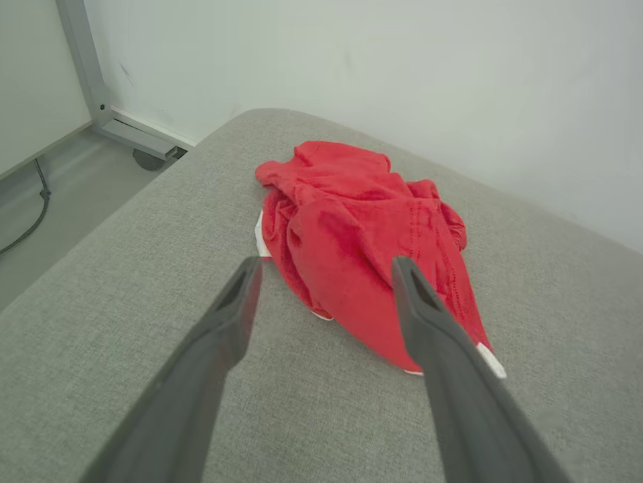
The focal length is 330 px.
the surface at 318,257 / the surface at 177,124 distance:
0.646 meters.
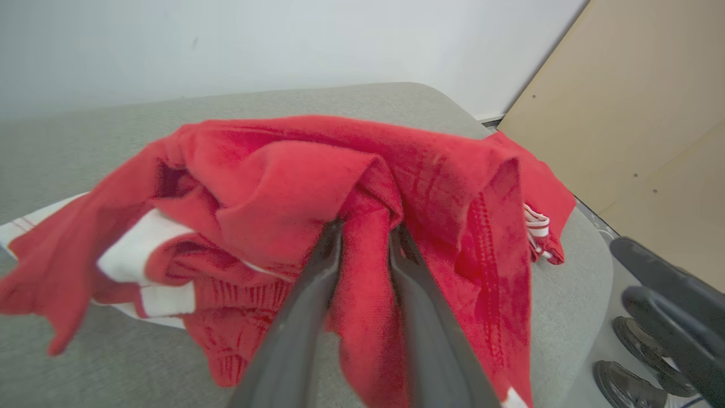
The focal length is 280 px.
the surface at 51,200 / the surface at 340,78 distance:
0.512 meters.
